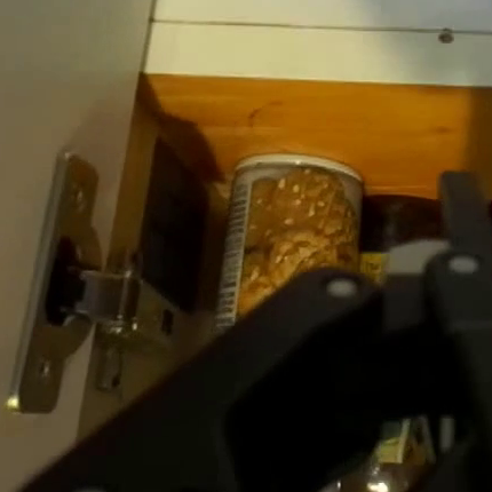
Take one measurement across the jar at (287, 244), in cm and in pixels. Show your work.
Actual span ≈ 5.2 cm
Opposite edges: (226, 238), (358, 252)
Span in pixels = √((358 − 226)² + (252 − 238)²) = 133 px
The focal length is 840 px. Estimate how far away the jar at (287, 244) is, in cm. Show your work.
Distance from the camera = focal length × actual span ÷ span in pixels = 840 × 5.2 ÷ 133 = 32.8 cm
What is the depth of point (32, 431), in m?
0.195
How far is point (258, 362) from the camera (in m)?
0.102
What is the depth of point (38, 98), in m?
0.194
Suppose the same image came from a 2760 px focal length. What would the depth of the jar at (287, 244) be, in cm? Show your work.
Distance from the camera = focal length × actual span ÷ span in pixels = 2760 × 5.2 ÷ 133 = 107.9 cm
